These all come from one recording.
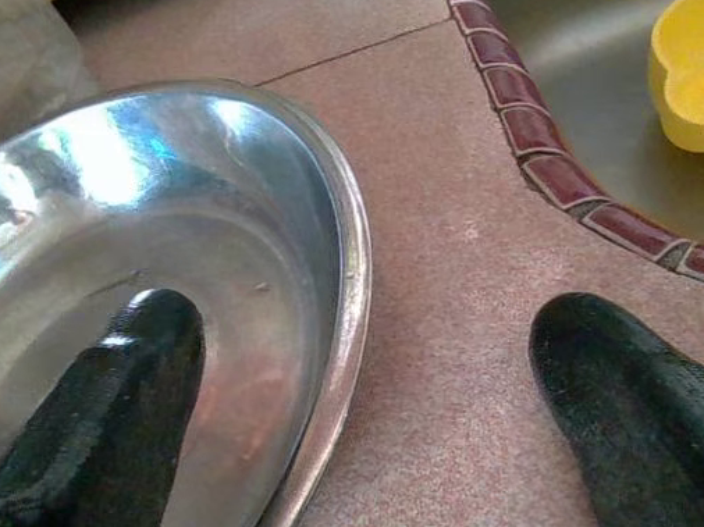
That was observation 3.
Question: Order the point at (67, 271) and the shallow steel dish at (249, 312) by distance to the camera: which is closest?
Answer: The shallow steel dish at (249, 312).

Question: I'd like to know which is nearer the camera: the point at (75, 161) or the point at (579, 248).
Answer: It looks like the point at (579, 248) is nearer.

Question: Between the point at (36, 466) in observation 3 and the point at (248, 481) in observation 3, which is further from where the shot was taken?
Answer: That would be the point at (248, 481) in observation 3.

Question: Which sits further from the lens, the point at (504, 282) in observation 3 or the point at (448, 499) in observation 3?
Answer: Farther: the point at (504, 282) in observation 3

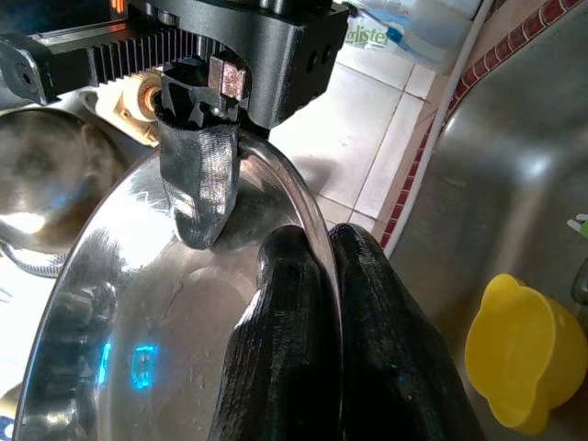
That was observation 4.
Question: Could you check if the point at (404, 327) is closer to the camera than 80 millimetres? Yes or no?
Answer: yes

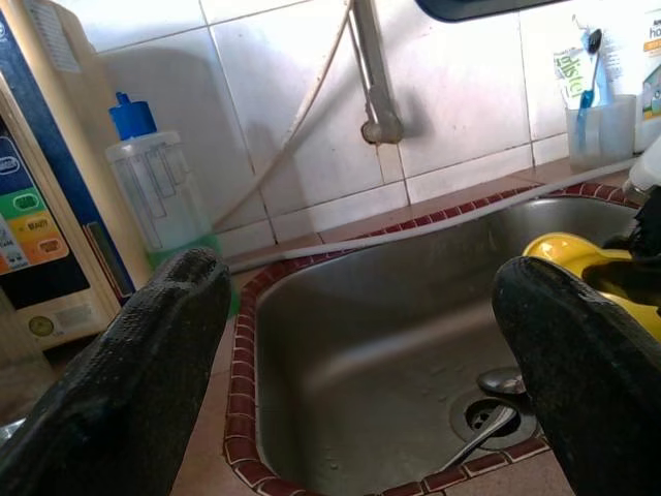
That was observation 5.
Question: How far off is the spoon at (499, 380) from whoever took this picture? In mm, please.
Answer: Estimated at 433 millimetres.

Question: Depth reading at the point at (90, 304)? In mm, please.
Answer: It's roughly 355 millimetres from the lens.

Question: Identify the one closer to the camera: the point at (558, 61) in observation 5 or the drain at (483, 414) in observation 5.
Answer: The drain at (483, 414) in observation 5, by the look of it.

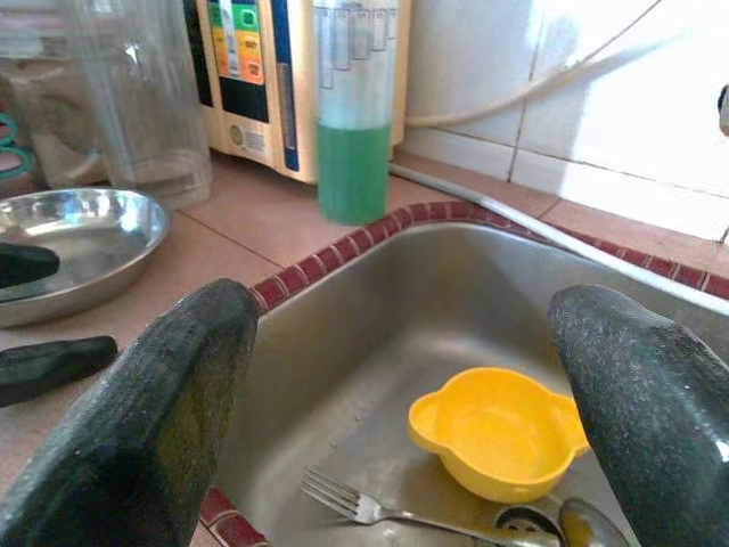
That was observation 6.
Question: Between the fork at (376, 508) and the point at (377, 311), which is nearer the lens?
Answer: The fork at (376, 508), by the look of it.

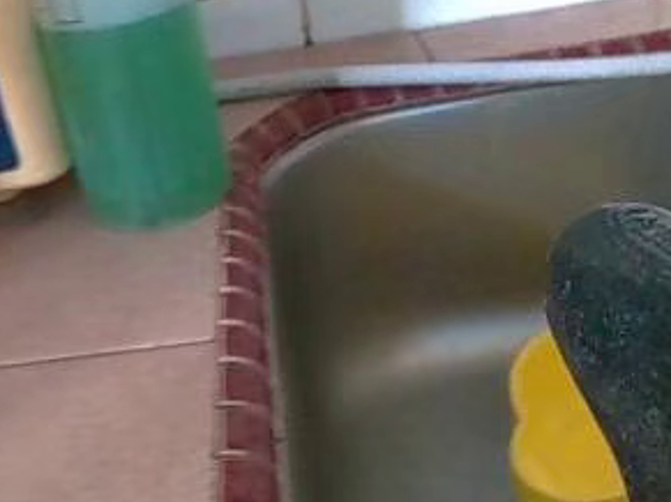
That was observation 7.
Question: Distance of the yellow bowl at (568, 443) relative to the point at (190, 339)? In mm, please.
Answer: Approximately 177 millimetres.

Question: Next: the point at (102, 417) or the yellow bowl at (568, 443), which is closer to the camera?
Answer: Pretty sure it's the point at (102, 417).

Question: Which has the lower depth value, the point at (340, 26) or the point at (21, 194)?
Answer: The point at (21, 194) is closer to the camera.

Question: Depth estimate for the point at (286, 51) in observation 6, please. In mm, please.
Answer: Maybe 356 millimetres.

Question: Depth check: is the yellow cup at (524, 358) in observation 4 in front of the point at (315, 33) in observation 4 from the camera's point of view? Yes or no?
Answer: no

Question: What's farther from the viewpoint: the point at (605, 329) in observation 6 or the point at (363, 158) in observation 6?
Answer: It would be the point at (363, 158) in observation 6.

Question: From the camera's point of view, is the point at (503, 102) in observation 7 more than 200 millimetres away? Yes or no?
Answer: yes

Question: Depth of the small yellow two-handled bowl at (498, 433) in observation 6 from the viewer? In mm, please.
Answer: About 377 millimetres from the camera.

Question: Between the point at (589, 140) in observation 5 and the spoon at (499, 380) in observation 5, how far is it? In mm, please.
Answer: Looks like 309 millimetres.

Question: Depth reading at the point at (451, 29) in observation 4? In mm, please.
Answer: I'd estimate 439 millimetres.

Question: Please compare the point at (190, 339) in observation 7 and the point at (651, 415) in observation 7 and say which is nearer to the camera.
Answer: It's the point at (651, 415) in observation 7.

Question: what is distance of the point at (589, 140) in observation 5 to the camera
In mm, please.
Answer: Close to 496 millimetres.

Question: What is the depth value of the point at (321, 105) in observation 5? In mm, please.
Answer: The camera is 522 millimetres from the point at (321, 105) in observation 5.

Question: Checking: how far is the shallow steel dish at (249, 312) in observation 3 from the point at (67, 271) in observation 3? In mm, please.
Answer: They're about 68 millimetres apart.

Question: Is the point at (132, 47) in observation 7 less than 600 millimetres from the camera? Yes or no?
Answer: yes

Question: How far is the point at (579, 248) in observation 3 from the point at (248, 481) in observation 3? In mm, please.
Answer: Around 86 millimetres.

